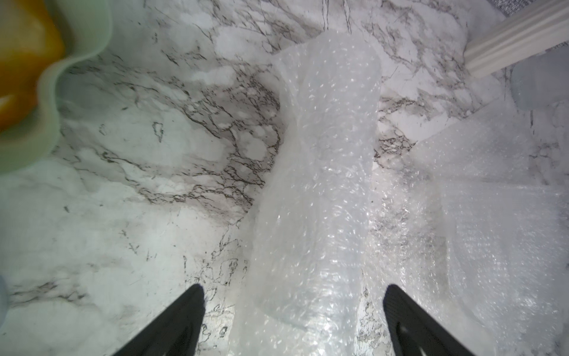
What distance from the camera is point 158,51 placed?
0.559ft

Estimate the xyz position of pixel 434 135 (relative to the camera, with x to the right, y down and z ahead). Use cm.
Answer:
(20.8, -6.3, 28.8)

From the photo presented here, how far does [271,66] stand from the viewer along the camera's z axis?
206mm

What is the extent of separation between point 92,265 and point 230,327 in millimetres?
121

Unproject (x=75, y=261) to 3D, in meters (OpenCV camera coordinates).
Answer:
(-0.160, 0.056, 0.148)

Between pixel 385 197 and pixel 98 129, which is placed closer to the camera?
pixel 98 129

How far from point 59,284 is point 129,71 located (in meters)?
0.16

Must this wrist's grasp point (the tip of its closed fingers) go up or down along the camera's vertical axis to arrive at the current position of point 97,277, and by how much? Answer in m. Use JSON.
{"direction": "down", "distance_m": 0.018}

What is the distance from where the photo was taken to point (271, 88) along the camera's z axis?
0.20 metres

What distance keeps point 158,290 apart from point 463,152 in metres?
0.42

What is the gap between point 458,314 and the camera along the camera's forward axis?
11.56 inches

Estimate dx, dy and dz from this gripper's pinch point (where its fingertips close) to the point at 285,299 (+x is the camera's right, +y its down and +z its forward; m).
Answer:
(-0.004, 0.020, 0.032)

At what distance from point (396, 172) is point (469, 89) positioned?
205 millimetres

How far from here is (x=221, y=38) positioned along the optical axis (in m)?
0.19

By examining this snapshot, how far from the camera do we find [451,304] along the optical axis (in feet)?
0.95

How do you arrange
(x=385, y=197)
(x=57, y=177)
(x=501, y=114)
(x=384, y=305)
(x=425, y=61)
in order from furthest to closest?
(x=501, y=114) → (x=425, y=61) → (x=385, y=197) → (x=57, y=177) → (x=384, y=305)

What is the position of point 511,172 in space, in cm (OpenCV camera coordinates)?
(39.0, -1.5, 35.3)

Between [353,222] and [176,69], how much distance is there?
19.1 cm

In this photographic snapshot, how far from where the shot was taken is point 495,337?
0.33 meters

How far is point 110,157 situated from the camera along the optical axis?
157mm

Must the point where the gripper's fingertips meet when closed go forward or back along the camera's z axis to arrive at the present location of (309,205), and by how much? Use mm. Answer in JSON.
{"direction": "forward", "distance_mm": 40}

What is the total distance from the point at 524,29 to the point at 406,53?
145 millimetres

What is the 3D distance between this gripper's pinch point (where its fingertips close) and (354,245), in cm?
6.4

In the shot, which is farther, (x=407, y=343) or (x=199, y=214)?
(x=199, y=214)

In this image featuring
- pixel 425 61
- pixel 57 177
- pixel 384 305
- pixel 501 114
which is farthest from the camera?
pixel 501 114

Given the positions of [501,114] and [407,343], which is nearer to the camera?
[407,343]

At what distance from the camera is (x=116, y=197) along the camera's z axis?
0.16 meters
